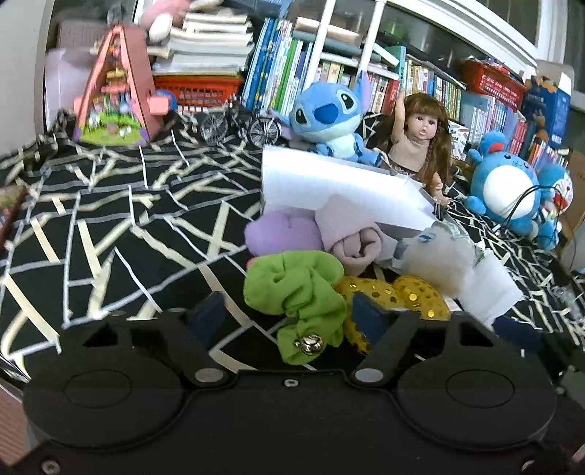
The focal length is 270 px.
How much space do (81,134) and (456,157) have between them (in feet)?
3.028

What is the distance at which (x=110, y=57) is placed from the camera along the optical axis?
348 millimetres

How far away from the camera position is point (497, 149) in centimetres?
54.0

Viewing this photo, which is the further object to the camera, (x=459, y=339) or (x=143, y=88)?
(x=143, y=88)

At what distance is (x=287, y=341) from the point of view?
0.166 m

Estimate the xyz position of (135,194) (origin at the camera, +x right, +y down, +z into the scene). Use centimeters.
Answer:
(-19.5, -4.6, 30.3)

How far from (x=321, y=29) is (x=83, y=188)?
1.855 ft

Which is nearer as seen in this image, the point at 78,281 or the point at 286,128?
the point at 78,281

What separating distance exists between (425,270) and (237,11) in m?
0.630

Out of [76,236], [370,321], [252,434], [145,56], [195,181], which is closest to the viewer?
[252,434]

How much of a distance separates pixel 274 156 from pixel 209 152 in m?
0.122

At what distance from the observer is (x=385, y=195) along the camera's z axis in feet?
1.565

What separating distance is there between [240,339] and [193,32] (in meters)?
0.618

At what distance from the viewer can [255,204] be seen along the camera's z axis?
348 mm

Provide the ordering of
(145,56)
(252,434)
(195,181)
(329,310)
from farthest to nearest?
(145,56) → (195,181) → (329,310) → (252,434)

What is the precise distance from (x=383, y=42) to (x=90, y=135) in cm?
73.9

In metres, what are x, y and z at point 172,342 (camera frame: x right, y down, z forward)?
(-0.035, 0.033, 0.071)

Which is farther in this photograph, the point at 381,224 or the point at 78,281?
the point at 381,224

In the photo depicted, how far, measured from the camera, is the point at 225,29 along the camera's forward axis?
47.0 cm

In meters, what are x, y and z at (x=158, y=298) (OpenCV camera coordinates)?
(-0.103, 0.053, 0.189)

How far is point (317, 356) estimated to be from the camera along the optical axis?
182 mm

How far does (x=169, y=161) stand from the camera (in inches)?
16.04

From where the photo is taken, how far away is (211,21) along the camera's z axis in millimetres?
466
